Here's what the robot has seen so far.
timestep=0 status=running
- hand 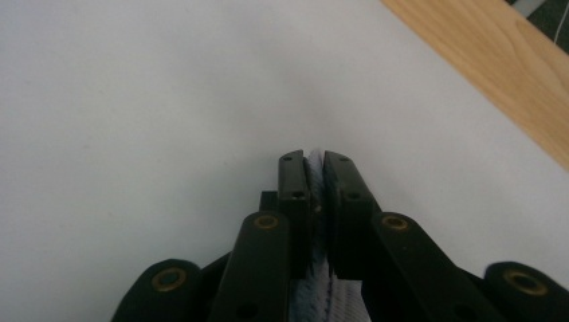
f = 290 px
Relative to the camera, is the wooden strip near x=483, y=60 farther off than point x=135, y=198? yes
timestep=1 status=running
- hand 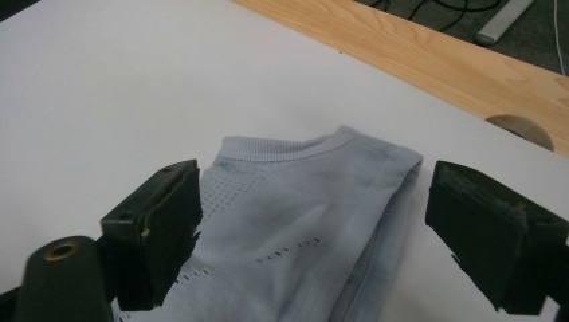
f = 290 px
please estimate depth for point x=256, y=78 26.3 centimetres
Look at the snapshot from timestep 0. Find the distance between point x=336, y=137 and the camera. 12.6 centimetres
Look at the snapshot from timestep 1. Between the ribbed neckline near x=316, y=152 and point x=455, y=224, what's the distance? 10.8 centimetres
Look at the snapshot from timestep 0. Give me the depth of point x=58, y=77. 11.6 centimetres
